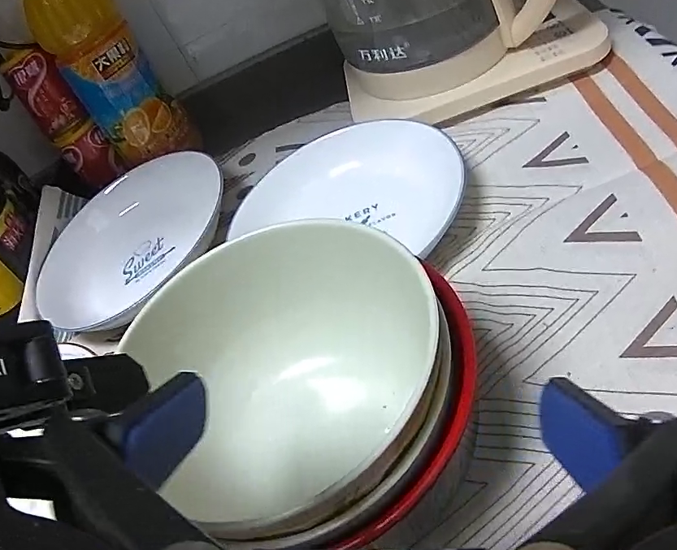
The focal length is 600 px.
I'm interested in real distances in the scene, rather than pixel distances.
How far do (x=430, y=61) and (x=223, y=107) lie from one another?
262 mm

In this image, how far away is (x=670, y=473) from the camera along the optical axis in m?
0.072

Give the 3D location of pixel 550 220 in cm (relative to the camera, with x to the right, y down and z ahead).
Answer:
(13.0, -3.3, 35.5)

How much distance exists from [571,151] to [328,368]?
0.756 ft

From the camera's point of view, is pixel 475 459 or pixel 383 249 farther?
pixel 475 459

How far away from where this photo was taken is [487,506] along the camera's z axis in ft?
0.875

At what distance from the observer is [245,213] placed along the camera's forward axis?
0.446 meters

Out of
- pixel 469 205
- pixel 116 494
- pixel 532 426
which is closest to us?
pixel 116 494

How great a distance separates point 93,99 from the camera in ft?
1.713

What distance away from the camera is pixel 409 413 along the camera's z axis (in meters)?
0.201

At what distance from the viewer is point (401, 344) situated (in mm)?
272

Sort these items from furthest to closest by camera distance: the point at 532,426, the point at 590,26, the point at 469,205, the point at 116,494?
the point at 590,26 → the point at 469,205 → the point at 532,426 → the point at 116,494

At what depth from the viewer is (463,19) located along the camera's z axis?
415 mm

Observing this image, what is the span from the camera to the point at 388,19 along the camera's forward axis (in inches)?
16.18

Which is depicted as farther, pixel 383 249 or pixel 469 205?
pixel 469 205

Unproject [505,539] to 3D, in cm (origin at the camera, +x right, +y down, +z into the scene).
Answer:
(7.5, 12.3, 25.3)

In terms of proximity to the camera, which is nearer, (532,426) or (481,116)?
(532,426)

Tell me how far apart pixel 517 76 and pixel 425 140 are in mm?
95

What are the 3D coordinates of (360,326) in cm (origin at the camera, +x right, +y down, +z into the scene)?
(1.0, 2.4, 28.9)

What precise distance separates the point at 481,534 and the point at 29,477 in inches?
9.07

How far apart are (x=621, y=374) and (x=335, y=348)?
14.5 cm

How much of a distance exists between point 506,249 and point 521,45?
7.65 inches

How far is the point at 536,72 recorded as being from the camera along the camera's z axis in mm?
430
